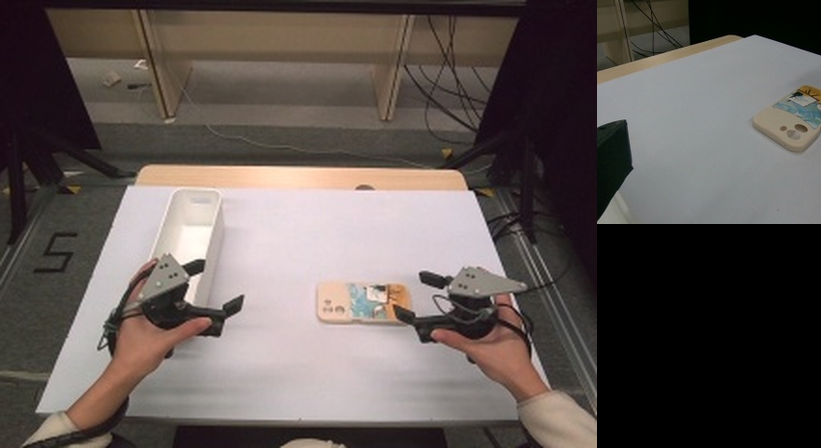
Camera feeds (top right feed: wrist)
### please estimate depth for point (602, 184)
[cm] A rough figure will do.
I'd estimate 7 cm.

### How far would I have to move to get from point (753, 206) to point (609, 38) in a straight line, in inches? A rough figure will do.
About 65 in apart.

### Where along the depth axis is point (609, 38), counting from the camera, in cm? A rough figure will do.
Depth: 151 cm.

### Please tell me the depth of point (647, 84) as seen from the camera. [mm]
Roughly 380 mm from the viewpoint.

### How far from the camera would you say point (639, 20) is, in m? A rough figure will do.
Roughly 1.57 m.

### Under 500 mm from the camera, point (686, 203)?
yes

